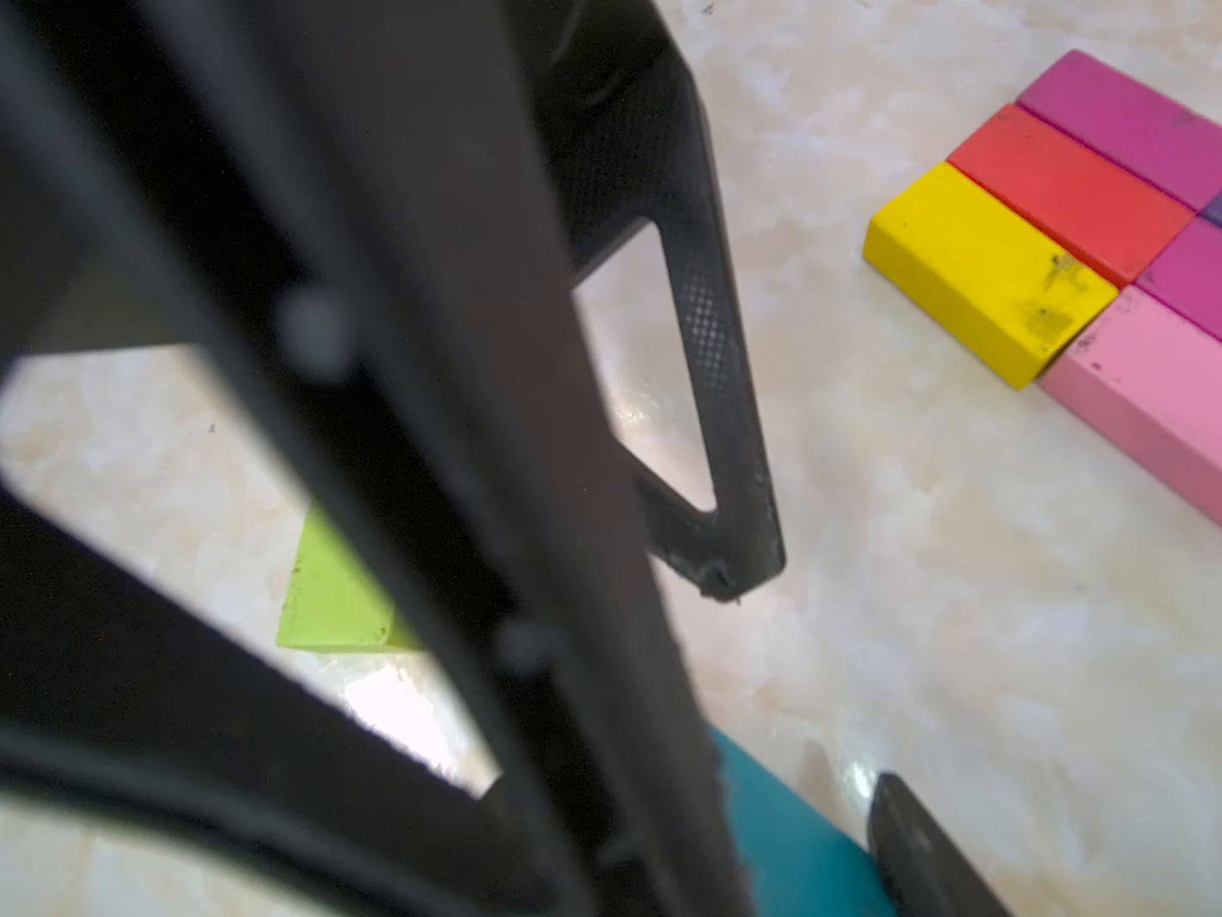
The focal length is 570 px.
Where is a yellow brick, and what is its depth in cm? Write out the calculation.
Location: (1005, 289)
Opposite edges: (900, 195), (1068, 341)
Size in the image = sqrt((1068 - 900)**2 + (341 - 195)**2) = 223 px
True size ~ 5.9 cm
Depth = focal length * true size / size in the image = 570 * 5.9 / 223 = 15.1 cm
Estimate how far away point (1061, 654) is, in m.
0.133
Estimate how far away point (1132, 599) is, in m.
0.136
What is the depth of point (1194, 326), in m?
0.143
